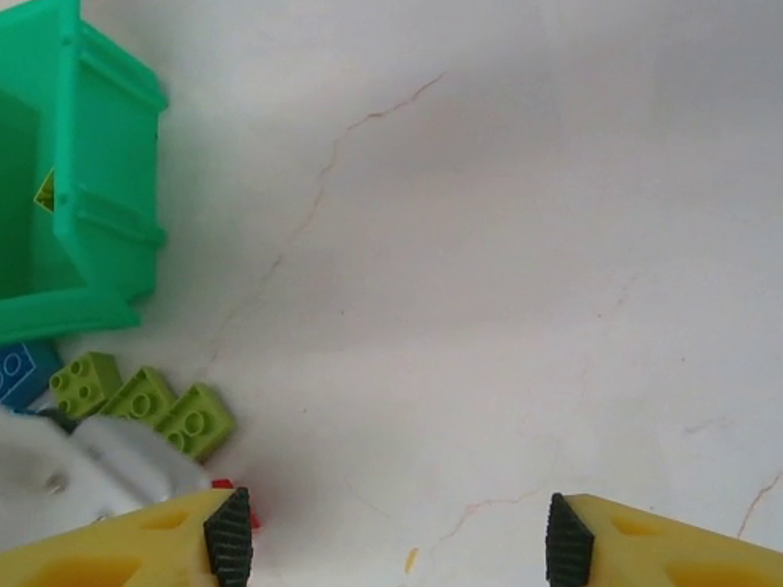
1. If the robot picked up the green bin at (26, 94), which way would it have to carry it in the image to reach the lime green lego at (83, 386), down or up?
down
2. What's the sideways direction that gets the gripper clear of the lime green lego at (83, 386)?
right
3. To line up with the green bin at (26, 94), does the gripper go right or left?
left
